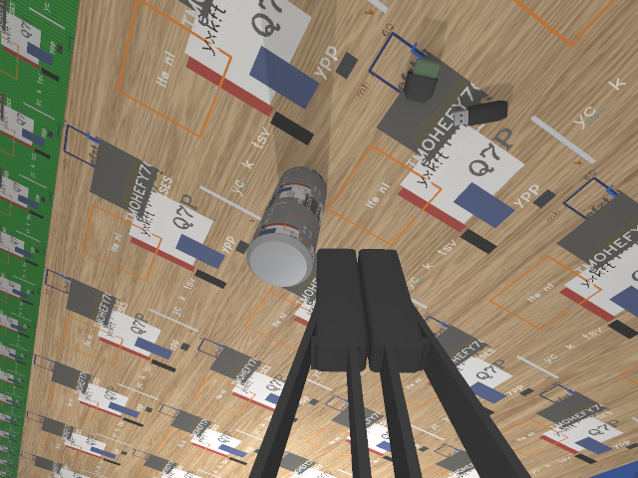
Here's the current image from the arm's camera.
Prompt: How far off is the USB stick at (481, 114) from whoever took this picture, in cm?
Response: About 31.4 cm from the camera.

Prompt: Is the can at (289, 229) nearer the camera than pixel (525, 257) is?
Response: yes

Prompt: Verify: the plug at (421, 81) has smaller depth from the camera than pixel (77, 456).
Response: yes

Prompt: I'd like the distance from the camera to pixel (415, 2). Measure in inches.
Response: I'd say 11.1 in.

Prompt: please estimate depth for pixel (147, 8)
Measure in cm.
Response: Somewhere near 30.4 cm.

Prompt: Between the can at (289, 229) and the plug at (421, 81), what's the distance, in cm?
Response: That's roughly 16.7 cm.

